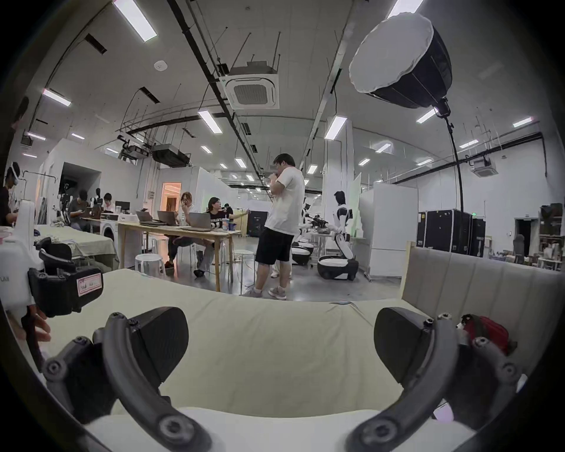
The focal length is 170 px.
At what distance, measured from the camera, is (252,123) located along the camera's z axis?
5959mm

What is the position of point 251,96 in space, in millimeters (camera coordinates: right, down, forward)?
(-584, -2447, 2505)

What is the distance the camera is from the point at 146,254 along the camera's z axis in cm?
139.4

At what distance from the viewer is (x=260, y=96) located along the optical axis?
8.327ft

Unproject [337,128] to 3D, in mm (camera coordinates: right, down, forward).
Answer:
(1367, -2467, 3622)

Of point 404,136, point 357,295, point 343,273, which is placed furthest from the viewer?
point 404,136

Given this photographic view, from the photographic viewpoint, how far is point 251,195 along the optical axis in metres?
8.526

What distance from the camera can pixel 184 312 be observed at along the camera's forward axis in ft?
1.975

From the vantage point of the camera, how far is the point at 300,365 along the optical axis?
15.63 inches

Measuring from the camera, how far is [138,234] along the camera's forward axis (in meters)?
2.023

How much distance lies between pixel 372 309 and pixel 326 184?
17.804ft

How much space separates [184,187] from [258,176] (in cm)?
368.7

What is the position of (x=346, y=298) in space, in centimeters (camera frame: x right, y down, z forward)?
(81.5, 93.1, 193.0)

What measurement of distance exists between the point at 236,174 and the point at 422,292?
8807 millimetres

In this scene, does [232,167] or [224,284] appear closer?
[224,284]

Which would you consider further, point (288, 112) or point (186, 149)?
point (186, 149)

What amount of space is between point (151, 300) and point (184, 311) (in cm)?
20.5

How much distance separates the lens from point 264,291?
6.635 ft

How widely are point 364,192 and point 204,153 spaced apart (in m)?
7.622

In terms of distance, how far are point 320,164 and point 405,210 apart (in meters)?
4.967

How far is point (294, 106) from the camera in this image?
15.643 ft

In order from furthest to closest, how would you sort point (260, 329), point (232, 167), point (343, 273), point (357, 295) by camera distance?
1. point (232, 167)
2. point (343, 273)
3. point (357, 295)
4. point (260, 329)

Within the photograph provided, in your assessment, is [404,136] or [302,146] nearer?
[404,136]
